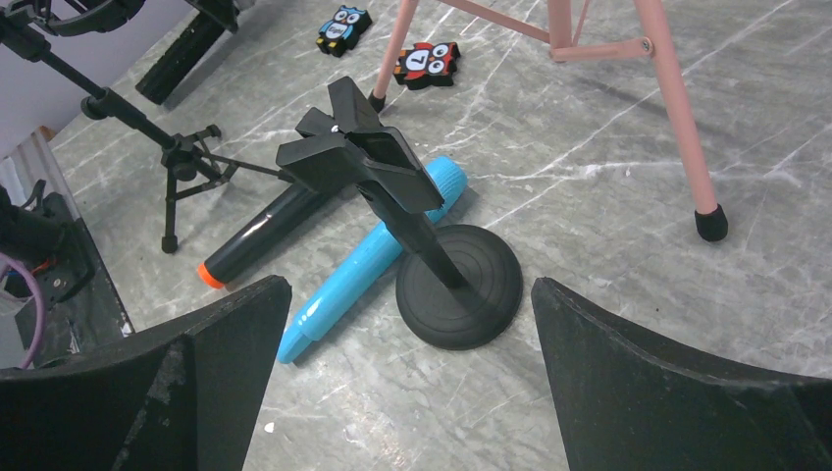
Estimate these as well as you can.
Q: gripper has to go left to reach the tripod stand at (x=188, y=161)?
A: Yes
Q: How far are the gripper fingertips from the red owl figurine?
A: 15.0 inches
Q: Tell me whether the jaws would still fall short of the tripod stand at (x=188, y=161) once pushed 5 inches along their axis.
A: Yes
